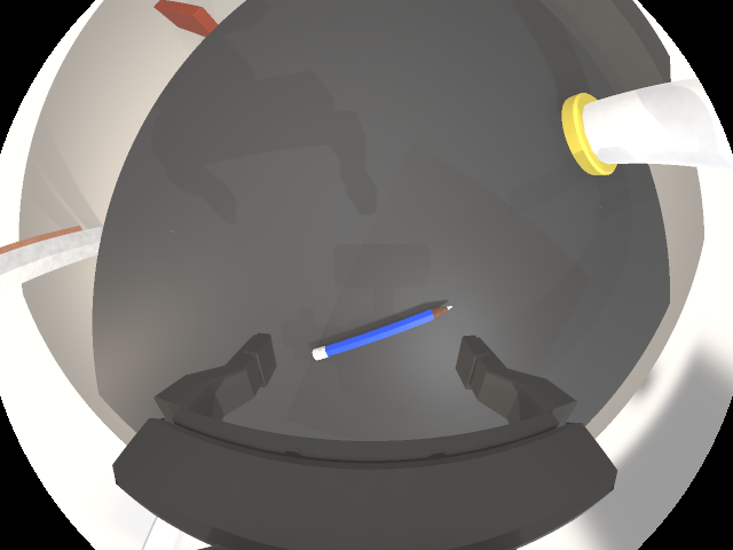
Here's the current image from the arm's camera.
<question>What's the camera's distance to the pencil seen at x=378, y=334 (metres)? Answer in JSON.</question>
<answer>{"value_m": 0.186}</answer>
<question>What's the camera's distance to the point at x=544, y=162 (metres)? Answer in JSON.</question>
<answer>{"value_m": 0.158}</answer>
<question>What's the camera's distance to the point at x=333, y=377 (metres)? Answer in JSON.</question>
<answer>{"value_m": 0.208}</answer>
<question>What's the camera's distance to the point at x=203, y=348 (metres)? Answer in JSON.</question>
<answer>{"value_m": 0.198}</answer>
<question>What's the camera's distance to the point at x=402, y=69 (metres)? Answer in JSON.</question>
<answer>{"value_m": 0.137}</answer>
